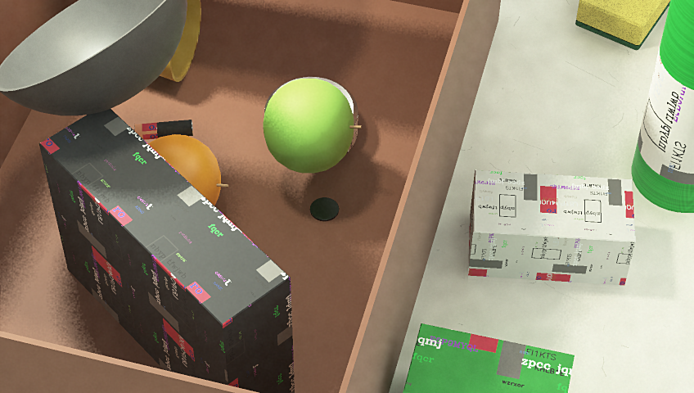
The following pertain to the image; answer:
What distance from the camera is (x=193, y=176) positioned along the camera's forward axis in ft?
4.279

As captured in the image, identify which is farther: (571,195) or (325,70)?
(325,70)

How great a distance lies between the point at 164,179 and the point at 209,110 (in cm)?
27.7

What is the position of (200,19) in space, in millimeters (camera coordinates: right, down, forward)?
(-140, -169, 1479)

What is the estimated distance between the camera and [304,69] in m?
1.479

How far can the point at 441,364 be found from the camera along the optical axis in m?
1.188

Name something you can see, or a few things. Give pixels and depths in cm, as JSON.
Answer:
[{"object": "coin", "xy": [324, 209], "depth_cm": 137.0}]

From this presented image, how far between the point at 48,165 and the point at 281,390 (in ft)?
0.834

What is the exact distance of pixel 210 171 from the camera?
1.318 metres

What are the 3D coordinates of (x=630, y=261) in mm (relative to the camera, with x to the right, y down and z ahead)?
(238, 55, 1299)

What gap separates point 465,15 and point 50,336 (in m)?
0.432

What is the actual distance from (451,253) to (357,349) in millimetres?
338

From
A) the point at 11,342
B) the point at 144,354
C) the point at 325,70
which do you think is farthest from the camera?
the point at 325,70

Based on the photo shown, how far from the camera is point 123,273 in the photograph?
120.9 centimetres

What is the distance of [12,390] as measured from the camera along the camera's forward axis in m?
1.083

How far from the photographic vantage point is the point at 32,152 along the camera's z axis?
55.57 inches

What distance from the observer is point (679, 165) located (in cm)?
133.0
